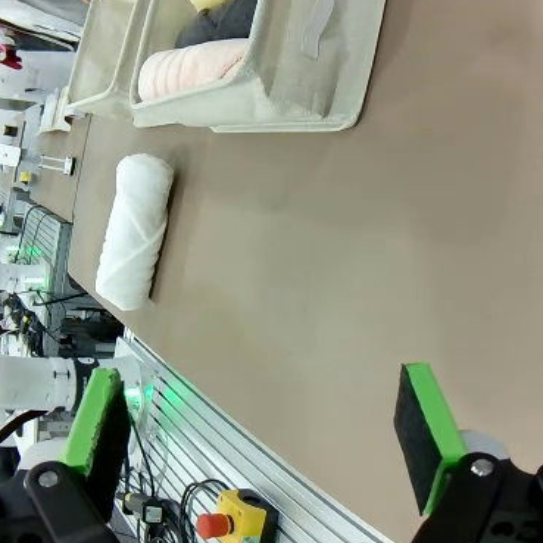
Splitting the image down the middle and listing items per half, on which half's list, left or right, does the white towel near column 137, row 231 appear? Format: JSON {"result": "left"}
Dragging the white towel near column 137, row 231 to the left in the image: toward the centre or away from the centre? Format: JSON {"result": "away from the centre"}
